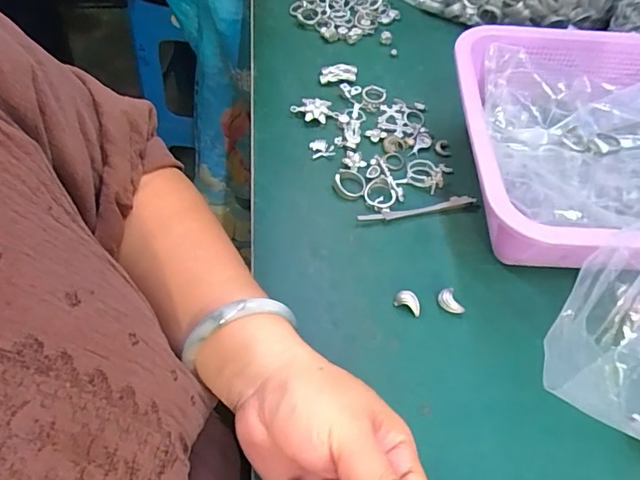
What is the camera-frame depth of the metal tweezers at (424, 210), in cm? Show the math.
Edge pixels: (359, 221), (475, 198)
Real span parallel to the image plane: about 9.6 cm
Span in the image = sqrt((475 - 359)^2 + (221 - 198)^2) = 118 px
Focal length: about 480 px
Distance = focal length * real span / span in the image = 480 * 9.6 / 118 = 39.1 cm
